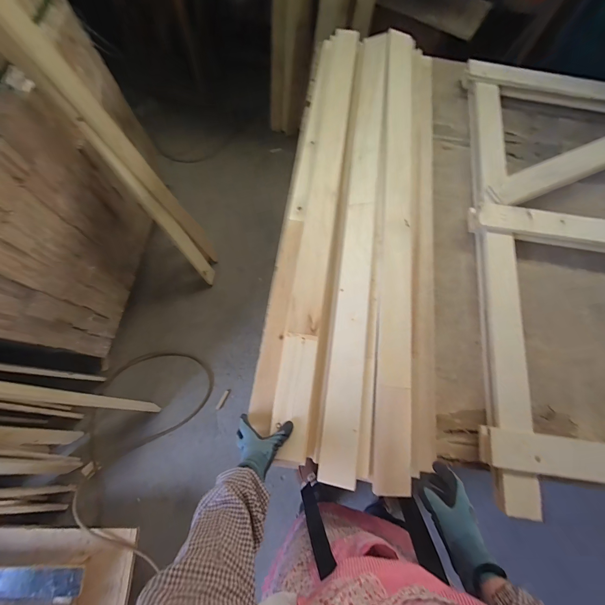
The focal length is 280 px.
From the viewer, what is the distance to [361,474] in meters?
0.530

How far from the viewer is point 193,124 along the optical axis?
1497 millimetres

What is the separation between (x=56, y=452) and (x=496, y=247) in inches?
63.17

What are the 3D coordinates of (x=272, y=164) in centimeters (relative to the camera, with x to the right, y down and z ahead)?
(-16.4, -76.1, 156.4)

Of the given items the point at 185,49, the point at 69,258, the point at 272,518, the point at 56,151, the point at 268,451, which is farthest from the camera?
the point at 185,49

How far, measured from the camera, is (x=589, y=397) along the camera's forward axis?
0.664 meters

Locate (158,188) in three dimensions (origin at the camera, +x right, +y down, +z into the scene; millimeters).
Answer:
(-488, -387, 962)

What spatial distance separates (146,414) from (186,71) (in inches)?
63.59

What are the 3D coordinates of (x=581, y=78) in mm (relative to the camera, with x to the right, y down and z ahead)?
(1021, -821, 1037)

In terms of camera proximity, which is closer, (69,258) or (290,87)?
(69,258)

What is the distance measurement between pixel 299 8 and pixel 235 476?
170.3 cm

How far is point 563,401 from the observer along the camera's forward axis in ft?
2.157

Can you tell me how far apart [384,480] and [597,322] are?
0.690 metres

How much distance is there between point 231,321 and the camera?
128.9cm

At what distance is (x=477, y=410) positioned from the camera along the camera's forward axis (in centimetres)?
63.7

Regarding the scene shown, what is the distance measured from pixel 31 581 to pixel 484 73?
6.640 feet

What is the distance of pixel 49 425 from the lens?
42.74 inches

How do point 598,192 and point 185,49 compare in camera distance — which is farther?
point 185,49

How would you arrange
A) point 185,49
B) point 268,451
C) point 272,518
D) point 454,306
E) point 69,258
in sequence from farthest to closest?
point 185,49 > point 272,518 > point 69,258 > point 454,306 > point 268,451

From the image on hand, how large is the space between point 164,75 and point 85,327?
1299 millimetres

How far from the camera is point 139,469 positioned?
1104 millimetres

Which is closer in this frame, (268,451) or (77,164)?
(268,451)

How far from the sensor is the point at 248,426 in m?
0.572
